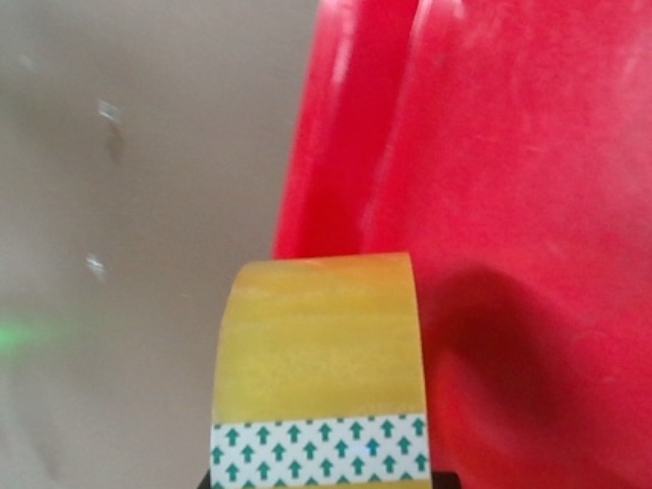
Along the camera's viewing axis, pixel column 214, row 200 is 34.9 cm out.
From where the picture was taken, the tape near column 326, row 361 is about 13.3 cm away.
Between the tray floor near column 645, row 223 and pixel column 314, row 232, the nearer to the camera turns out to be the tray floor near column 645, row 223.
